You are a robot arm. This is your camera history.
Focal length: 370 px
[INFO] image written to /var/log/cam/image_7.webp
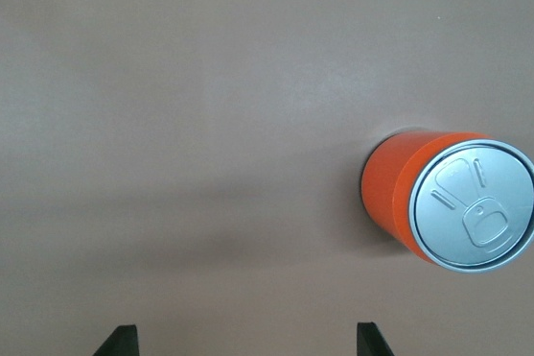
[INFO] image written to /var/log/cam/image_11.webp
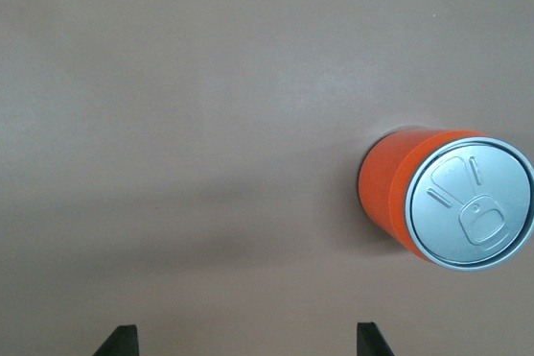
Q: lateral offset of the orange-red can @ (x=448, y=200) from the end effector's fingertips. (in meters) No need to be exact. right: 0.23 m
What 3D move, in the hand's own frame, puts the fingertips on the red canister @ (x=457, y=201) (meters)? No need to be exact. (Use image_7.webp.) right: 0.24 m, up: 0.02 m, forward: 0.28 m
